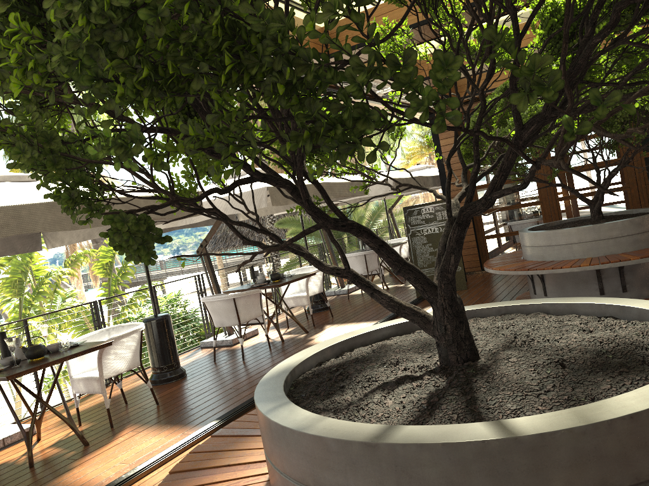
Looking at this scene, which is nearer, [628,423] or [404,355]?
[628,423]

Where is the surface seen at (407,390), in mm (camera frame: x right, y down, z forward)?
(264, 500, 1777)

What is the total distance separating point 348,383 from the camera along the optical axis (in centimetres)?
200

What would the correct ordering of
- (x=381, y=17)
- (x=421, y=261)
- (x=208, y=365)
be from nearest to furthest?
(x=381, y=17), (x=208, y=365), (x=421, y=261)

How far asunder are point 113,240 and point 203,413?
3572 mm

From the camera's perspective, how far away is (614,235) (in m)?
5.73

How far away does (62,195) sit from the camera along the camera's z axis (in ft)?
4.89

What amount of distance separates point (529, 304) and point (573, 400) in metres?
1.19

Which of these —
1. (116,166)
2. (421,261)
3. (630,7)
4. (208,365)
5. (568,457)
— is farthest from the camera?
(421,261)

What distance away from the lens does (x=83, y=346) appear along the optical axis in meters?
4.69

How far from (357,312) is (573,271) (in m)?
3.43

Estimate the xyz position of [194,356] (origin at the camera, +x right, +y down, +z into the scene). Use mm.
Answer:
(-1678, 1604, 7242)

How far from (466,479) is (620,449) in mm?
350

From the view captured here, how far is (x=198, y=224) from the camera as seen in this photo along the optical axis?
831 centimetres

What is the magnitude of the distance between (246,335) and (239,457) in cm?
554

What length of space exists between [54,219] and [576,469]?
3.45 metres

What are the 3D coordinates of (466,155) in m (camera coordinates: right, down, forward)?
(1.72, -0.93, 6.80)

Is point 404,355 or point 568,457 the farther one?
point 404,355

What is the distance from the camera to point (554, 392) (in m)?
1.56

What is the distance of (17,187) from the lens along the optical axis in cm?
416

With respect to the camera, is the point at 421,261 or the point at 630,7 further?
the point at 421,261

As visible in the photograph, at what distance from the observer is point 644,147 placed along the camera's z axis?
5.44 meters

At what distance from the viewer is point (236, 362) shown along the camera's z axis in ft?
21.1
